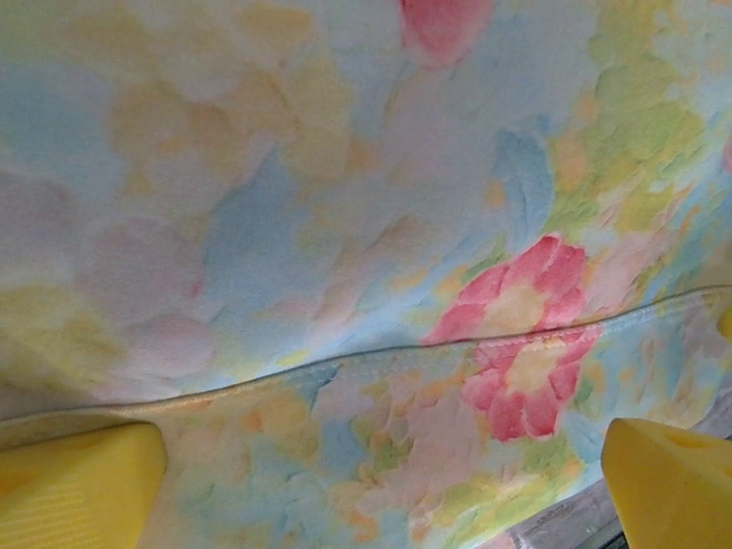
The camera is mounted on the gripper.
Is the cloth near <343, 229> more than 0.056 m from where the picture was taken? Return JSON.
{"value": true}
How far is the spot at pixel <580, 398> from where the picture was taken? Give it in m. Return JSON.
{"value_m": 0.143}
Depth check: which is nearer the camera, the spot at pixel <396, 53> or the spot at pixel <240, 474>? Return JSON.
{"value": "spot at pixel <396, 53>"}
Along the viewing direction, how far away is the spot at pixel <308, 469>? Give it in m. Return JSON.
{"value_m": 0.107}
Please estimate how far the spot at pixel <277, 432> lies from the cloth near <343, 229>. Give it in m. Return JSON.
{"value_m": 0.050}
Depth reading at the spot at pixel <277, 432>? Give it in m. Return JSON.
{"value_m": 0.102}
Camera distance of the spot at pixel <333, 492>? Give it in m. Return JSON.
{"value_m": 0.111}
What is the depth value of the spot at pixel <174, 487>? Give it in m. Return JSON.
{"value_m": 0.092}
